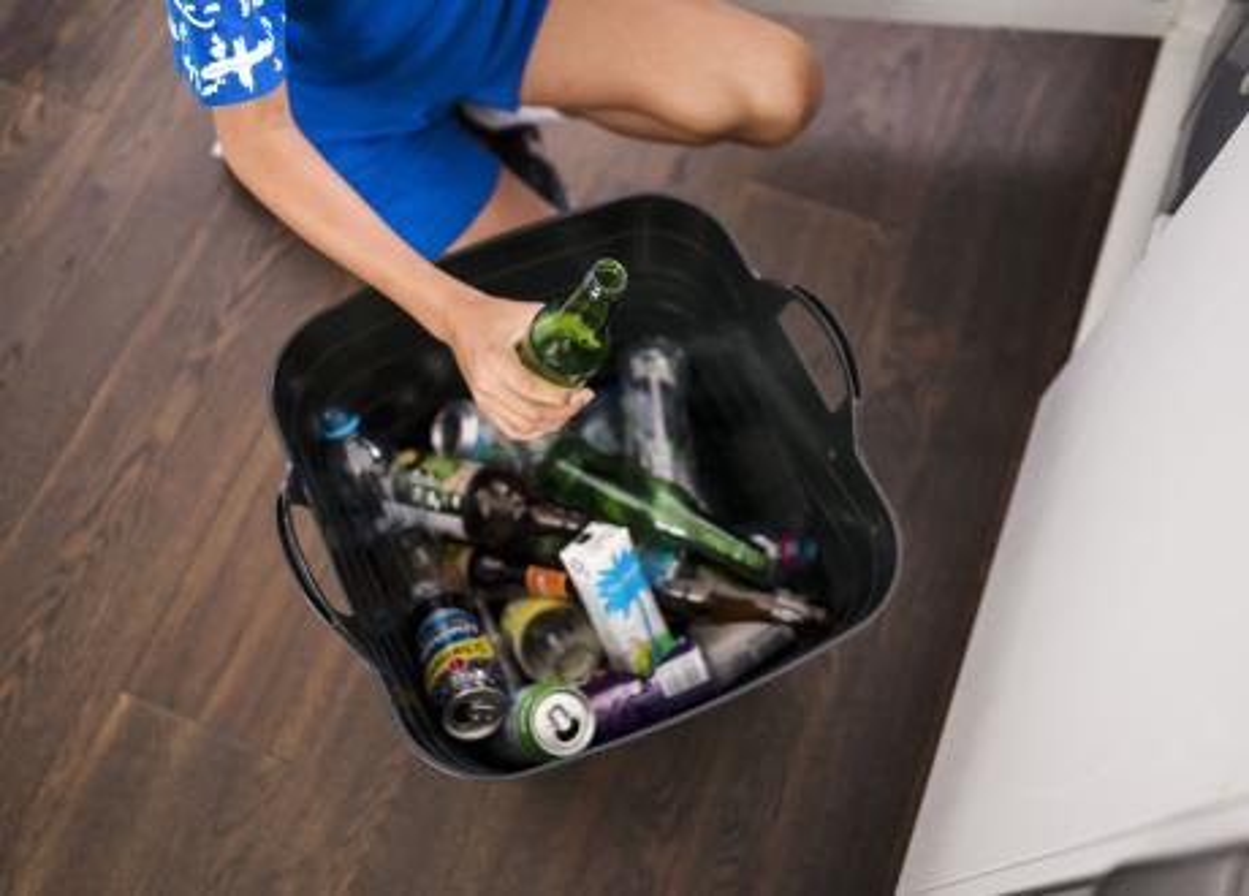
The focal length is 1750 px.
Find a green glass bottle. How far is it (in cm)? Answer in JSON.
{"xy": [644, 506], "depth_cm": 127.5}
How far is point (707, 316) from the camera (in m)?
1.291
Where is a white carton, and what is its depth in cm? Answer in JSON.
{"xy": [617, 598], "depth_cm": 119.0}
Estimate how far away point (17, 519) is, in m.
1.439
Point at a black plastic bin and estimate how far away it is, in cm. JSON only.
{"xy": [734, 419], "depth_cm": 132.3}
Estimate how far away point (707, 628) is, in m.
1.252
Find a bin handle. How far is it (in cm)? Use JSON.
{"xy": [300, 560], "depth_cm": 109.8}
